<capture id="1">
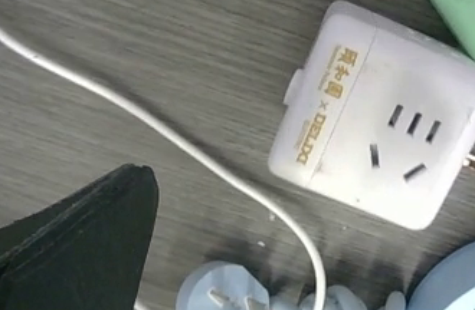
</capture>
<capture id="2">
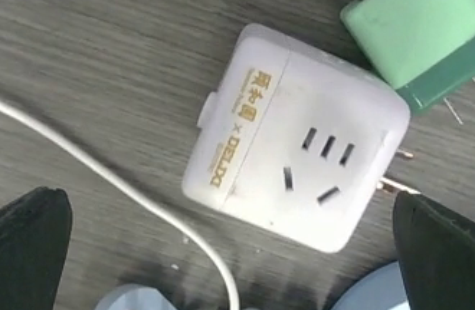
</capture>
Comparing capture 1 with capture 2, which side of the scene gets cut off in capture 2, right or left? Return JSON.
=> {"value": "left"}
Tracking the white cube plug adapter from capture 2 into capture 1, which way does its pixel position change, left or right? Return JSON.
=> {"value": "right"}
